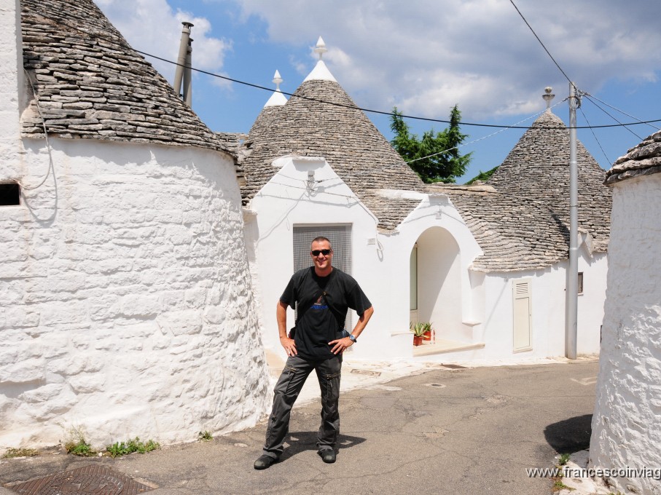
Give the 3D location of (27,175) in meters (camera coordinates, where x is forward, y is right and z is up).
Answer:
(5.26, -2.69, 0.64)

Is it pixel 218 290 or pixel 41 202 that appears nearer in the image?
pixel 41 202

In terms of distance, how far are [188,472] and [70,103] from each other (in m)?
3.56

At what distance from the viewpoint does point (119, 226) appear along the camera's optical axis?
561cm

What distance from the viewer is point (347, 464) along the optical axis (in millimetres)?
5152

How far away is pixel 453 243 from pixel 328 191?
3.78 metres

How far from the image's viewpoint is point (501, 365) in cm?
1282

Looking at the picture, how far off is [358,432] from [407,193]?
8824 millimetres

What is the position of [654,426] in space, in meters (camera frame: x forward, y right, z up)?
(4.27, 2.35, -1.29)

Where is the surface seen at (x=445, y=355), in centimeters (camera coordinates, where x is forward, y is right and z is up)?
(1341, 261, -245)

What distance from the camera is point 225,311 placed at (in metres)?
6.46

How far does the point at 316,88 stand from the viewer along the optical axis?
1644cm

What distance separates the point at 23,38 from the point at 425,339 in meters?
10.6

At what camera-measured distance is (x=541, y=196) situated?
18.4 meters

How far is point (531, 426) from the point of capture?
674 cm

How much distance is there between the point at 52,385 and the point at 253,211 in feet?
20.8

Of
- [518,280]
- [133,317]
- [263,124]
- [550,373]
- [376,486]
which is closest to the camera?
[376,486]

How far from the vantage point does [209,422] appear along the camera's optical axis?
6050mm

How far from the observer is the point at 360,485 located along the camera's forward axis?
4.68 metres

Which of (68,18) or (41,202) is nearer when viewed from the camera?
(41,202)

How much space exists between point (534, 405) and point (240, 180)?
5050 mm

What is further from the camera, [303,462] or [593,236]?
[593,236]

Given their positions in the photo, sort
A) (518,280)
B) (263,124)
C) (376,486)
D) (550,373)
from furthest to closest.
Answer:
(263,124), (518,280), (550,373), (376,486)
